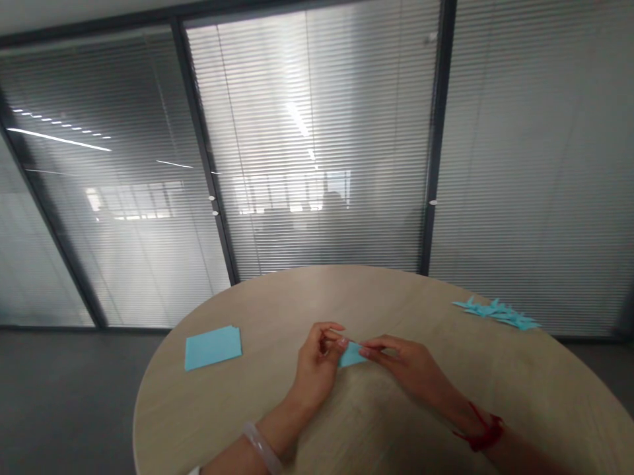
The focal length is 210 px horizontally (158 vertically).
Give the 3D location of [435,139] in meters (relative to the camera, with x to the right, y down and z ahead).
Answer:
(0.537, -0.593, 1.000)

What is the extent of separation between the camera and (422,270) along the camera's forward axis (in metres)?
1.221

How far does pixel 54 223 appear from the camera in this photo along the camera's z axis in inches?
49.14

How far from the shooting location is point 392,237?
197.1cm

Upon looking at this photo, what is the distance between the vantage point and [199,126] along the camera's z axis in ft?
3.241

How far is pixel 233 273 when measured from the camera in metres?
1.283

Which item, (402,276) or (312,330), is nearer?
(312,330)

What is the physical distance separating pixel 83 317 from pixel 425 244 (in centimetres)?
258.5

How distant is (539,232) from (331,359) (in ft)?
4.659

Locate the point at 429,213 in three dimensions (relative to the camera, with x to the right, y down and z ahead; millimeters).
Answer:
(564, -160, 1102)

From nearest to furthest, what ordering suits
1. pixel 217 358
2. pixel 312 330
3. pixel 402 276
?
pixel 312 330 → pixel 217 358 → pixel 402 276

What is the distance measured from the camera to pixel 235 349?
433 mm

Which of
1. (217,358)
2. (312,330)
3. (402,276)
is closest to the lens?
(312,330)

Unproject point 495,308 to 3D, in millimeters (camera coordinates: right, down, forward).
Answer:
(458, 244, 572)

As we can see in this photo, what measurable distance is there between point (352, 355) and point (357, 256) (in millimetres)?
1714

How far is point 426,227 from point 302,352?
104.5 centimetres

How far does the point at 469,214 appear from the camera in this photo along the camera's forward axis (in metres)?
1.108

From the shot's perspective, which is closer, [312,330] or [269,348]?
[312,330]

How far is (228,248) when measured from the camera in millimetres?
1223

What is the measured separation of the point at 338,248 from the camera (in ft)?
6.725

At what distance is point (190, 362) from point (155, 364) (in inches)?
2.81

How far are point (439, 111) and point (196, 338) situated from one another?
1.401m

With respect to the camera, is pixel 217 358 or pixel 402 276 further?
pixel 402 276
